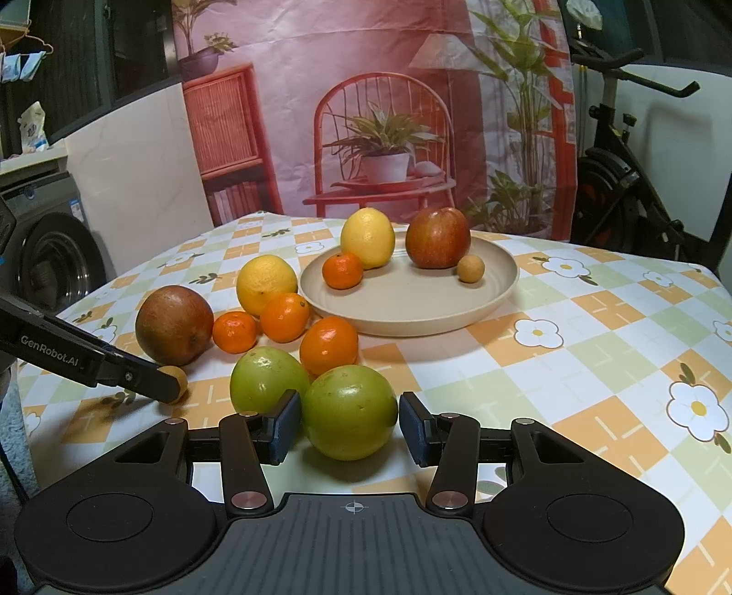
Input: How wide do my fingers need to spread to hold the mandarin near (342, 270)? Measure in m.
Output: 0.04
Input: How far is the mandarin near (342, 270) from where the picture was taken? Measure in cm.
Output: 31
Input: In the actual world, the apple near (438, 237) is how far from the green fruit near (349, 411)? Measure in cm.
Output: 22
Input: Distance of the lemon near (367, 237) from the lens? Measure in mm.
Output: 327
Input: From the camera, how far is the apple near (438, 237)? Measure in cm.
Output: 31
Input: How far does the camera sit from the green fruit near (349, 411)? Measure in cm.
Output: 13
